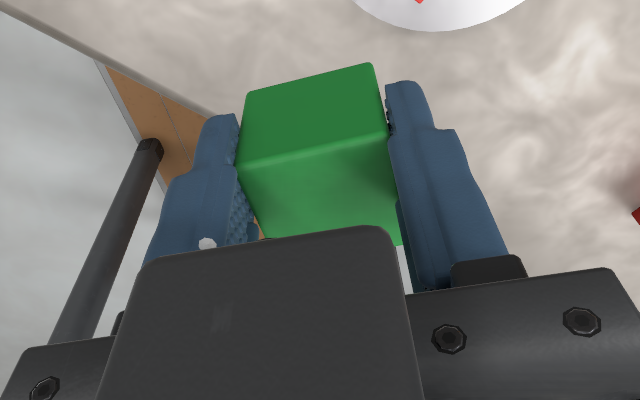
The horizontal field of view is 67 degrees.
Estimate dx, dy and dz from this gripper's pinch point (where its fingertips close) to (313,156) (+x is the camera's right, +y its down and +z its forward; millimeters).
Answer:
(-1, 9, -24)

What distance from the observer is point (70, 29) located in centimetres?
31.7

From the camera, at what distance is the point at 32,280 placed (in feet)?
5.63

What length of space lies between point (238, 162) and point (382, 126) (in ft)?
0.14

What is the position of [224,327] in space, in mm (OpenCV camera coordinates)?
(-10, 13, 49)

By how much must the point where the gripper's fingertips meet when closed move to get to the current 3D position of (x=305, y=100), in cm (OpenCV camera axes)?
(-0.4, -1.0, -0.4)

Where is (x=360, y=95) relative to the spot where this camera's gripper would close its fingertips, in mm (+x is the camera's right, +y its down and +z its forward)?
(13, -11, -10)

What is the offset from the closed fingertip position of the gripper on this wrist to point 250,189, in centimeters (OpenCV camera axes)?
(-1.9, 1.8, -1.7)

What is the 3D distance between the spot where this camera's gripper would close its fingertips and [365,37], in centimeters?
19.2

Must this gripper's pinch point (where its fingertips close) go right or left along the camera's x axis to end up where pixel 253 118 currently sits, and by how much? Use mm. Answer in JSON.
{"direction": "left", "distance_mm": 20}

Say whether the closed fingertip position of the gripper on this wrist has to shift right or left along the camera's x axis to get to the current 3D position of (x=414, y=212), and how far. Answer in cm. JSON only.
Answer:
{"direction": "right", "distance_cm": 2.1}

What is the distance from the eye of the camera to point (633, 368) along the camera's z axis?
60mm

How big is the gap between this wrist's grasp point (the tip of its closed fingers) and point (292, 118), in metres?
0.01

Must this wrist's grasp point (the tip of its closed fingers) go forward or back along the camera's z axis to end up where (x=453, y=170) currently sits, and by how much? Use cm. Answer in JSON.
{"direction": "back", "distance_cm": 4.8}

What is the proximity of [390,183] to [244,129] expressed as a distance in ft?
0.16

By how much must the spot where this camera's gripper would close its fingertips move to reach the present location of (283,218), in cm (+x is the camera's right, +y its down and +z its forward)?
(-1.0, 2.6, -0.9)

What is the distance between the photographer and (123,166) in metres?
1.40

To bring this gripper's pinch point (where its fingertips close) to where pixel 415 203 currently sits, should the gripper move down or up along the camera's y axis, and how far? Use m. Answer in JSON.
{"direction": "down", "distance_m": 0.022}

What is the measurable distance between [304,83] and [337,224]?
0.05 metres

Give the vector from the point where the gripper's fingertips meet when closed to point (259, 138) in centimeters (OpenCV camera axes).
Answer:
(-1.7, 0.3, -1.4)
